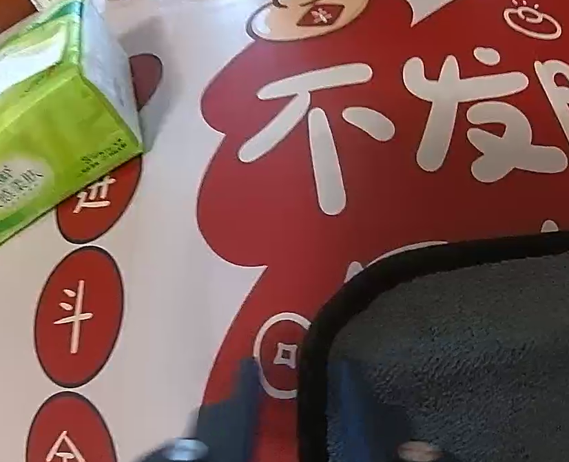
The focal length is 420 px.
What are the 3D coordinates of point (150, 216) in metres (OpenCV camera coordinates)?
(-0.059, -0.007, 0.181)

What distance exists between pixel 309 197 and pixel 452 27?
12.4cm

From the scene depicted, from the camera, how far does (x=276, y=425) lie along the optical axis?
13.0 centimetres

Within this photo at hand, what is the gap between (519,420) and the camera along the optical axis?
102 millimetres

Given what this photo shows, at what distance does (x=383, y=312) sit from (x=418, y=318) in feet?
0.037

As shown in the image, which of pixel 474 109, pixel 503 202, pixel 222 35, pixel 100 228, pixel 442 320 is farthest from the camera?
pixel 222 35

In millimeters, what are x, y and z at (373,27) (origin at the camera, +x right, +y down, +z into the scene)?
(46, -108, 202)

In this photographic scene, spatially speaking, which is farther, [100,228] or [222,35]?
[222,35]

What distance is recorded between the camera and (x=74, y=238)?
0.618 ft

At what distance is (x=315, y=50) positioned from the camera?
0.203 m

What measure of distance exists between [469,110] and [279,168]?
8.6 cm

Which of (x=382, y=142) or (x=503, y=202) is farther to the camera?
(x=382, y=142)

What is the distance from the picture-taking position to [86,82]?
0.153 metres

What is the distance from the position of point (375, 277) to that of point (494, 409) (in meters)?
0.057

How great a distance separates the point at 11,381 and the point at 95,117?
0.130m

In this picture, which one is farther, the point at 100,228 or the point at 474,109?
the point at 100,228

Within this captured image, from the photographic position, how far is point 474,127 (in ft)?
0.529

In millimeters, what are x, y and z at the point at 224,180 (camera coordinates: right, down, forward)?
(-25, -22, 179)

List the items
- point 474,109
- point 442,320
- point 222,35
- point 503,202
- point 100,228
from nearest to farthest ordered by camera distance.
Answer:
point 442,320 → point 503,202 → point 474,109 → point 100,228 → point 222,35

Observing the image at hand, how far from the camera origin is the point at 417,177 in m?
0.157

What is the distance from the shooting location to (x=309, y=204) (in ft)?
0.537

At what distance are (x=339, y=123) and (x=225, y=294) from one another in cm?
8.6

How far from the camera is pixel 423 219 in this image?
0.489 feet
